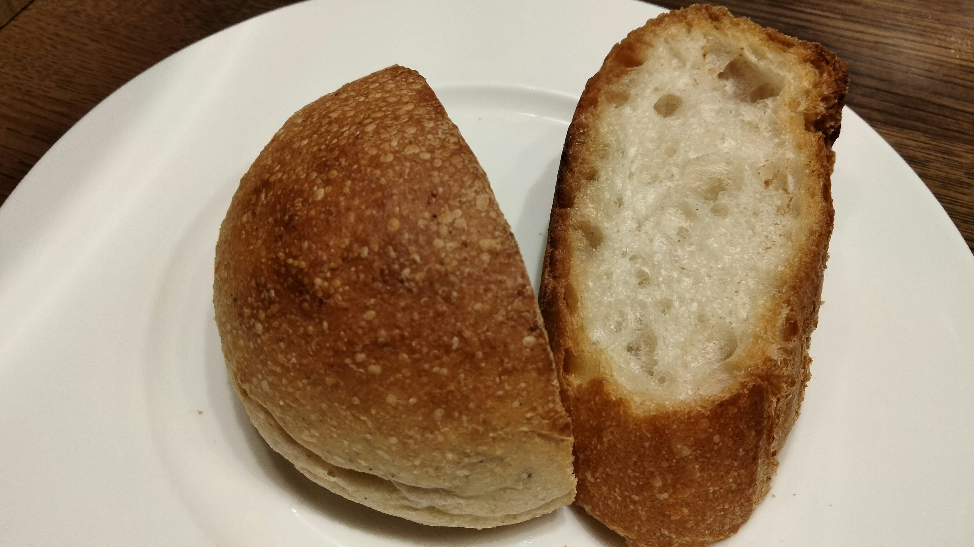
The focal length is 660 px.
Prompt: What's the bread roll half with crust at column 389, row 316's width? A rough figure will do. Write numbers in words.
Response: Six centimetres

Prompt: Please, the length of the bread roll half with crust at column 389, row 316? A rough figure will do. Write numbers in words.
Response: Nine centimetres

